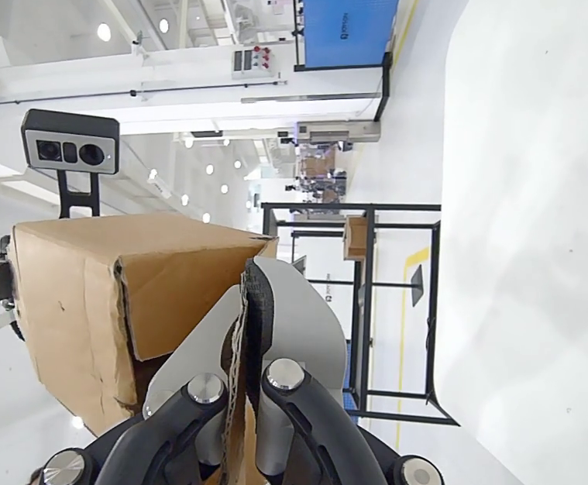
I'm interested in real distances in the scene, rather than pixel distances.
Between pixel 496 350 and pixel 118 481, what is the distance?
442mm

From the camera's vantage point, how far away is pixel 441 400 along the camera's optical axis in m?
0.546

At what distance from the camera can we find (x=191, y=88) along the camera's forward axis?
11.786 feet

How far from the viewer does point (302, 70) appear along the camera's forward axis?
3.892 metres

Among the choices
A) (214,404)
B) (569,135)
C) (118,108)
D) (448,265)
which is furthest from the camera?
(118,108)

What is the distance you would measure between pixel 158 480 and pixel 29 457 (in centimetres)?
455.0

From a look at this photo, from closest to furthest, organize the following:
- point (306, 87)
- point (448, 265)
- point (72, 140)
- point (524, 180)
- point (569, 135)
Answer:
point (72, 140) < point (569, 135) < point (524, 180) < point (448, 265) < point (306, 87)

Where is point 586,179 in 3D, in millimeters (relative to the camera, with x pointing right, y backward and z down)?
(229, -301, -50)

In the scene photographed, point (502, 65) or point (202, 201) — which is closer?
point (502, 65)

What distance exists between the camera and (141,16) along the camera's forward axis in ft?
13.441

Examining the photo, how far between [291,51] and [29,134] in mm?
4097

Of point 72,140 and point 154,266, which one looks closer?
point 154,266

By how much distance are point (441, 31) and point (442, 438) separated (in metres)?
2.665

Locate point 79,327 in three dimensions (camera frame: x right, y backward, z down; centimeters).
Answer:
(-7.9, -12.9, 3.1)

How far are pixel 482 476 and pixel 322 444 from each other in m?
2.158

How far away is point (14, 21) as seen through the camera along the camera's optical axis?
3.261 metres

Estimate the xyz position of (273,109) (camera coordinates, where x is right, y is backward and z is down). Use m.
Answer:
(-0.223, -3.900, -1.337)

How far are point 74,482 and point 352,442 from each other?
0.054m

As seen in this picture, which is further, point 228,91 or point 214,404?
point 228,91

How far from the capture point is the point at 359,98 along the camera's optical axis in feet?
13.183

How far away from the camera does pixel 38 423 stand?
11.021ft

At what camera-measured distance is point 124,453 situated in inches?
2.56

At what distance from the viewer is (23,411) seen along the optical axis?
3.255 meters
